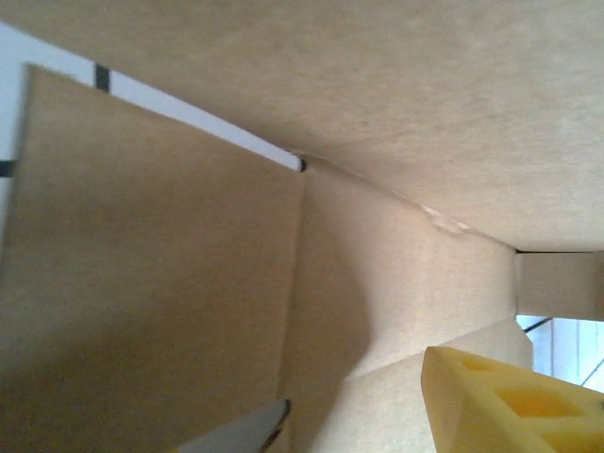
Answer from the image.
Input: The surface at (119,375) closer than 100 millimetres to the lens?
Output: yes
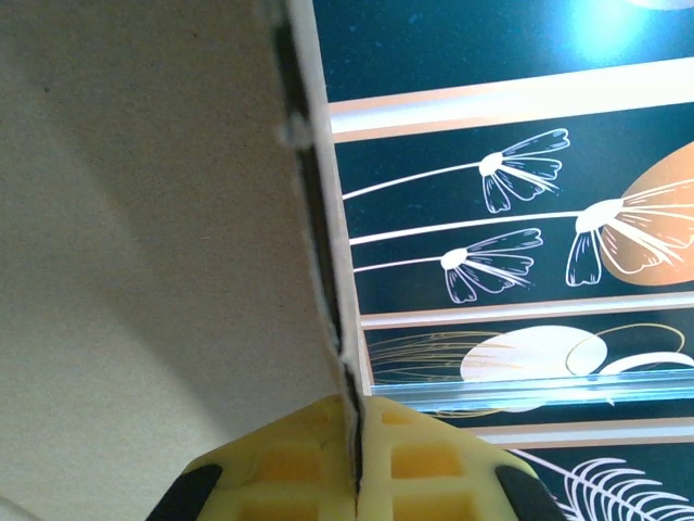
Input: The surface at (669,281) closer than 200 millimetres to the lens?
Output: no
